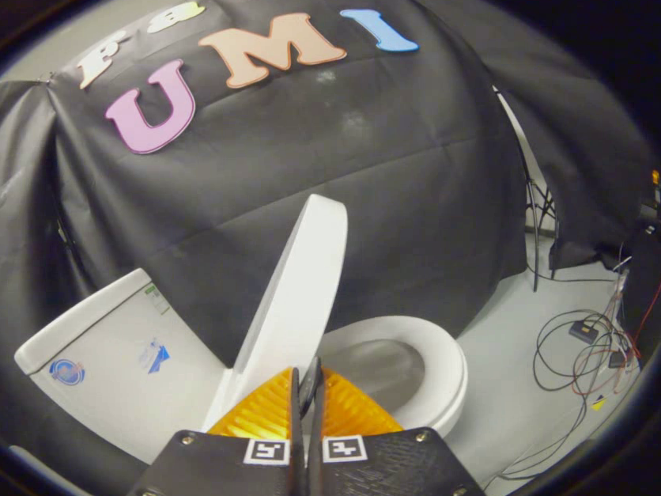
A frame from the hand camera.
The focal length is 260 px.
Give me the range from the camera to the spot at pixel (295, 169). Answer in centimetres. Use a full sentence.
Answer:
Looking through the camera, the spot at pixel (295, 169) is about 62.9 cm away.
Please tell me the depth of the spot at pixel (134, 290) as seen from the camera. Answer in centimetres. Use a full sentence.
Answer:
Along the camera's viewing axis, the spot at pixel (134, 290) is 35.8 cm out.
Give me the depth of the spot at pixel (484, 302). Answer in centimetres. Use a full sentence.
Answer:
Relative to the camera, the spot at pixel (484, 302) sits at a depth of 81.6 cm.
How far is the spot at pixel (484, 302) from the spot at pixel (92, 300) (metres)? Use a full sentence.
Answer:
distance from the spot at pixel (484, 302) to the spot at pixel (92, 300) is roughly 1.083 m
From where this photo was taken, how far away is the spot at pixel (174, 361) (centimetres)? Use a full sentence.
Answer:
From the lens, the spot at pixel (174, 361) is about 35.1 cm away.
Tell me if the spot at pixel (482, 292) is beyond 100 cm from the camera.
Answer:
No
